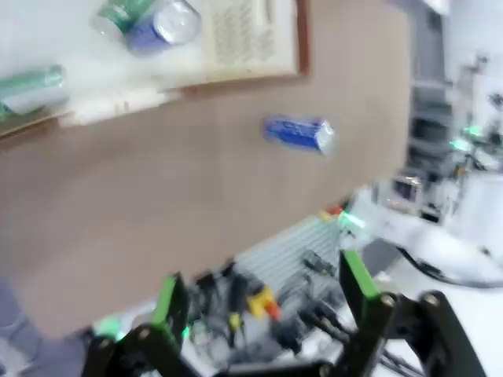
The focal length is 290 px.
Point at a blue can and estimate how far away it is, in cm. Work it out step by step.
Pixel: (299, 134)
Edges: (295, 146), (302, 120)
Size in the image = √((302 − 295)² + (146 − 120)²) = 27 px
Real size ≈ 4.7 cm
Depth = focal length × real size ÷ size in the image = 290 × 4.7 ÷ 27 = 50.5 cm
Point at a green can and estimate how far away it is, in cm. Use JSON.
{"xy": [124, 12], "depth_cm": 29.6}
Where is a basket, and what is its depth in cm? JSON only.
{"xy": [301, 39], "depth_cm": 26.4}
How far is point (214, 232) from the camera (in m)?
0.527
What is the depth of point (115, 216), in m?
0.399
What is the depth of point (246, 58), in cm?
33.4
